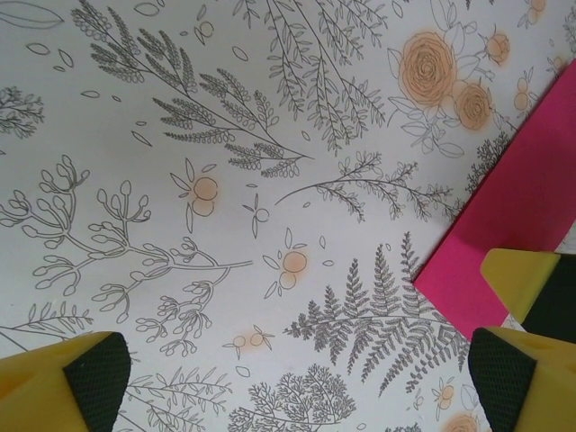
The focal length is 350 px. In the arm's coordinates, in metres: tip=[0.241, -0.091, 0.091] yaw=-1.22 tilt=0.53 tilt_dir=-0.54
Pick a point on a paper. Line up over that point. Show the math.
Paper: pixel (522, 202)
Where the gripper would land: (226, 270)
Gap right in the picture ≈ 0.202 m
Gap up in the picture ≈ 0.022 m
Picture right, in the arm's axes = (cos(yaw), sin(yaw)) = (cos(-1.22), sin(-1.22)) = (0.344, -0.939)
Picture up, in the arm's axes = (-sin(yaw), cos(yaw)) = (0.939, 0.344)
Move = gap right × picture right + gap up × picture up = 0.202 × (0.344, -0.939) + 0.022 × (0.939, 0.344) = (0.090, -0.182) m
New position = tip + move = (0.241, -0.091) + (0.090, -0.182) = (0.331, -0.273) m
Distance to move = √(0.090² + (-0.182)²) = 0.203 m
Lined up to begin with (within 0.02 m)? 0.203 ≥ 0.02, so no
